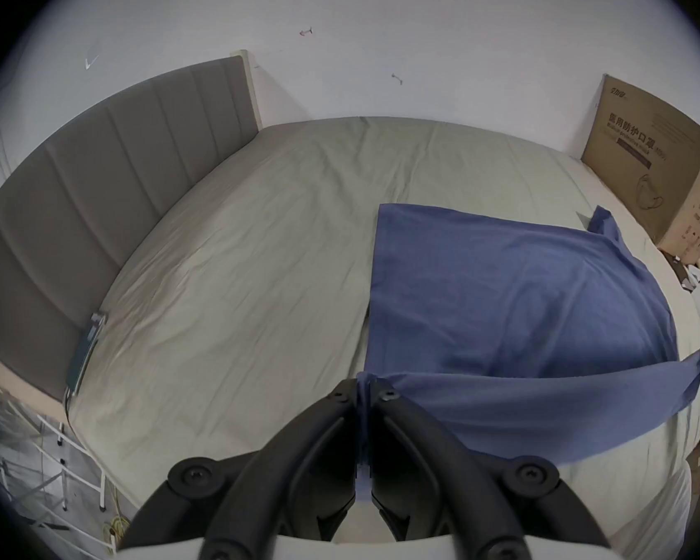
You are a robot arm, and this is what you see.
The estimated depth of point <387, 413> from the camera is 3.0 in.
The range from the camera to point <306, 145> is 23.5 in.
From the viewpoint of this photo, point <472, 143> is 22.8 in away.
The segment joining point <424, 369> and point <287, 128> has a length of 36.7 in.
Point <287, 128> lies at roughly 30.4 in from the camera.
Relative to the camera, point <366, 316> sits at a depth of 9.9 in.
Point <366, 316> lies at a distance from point <387, 413> of about 6.9 in.
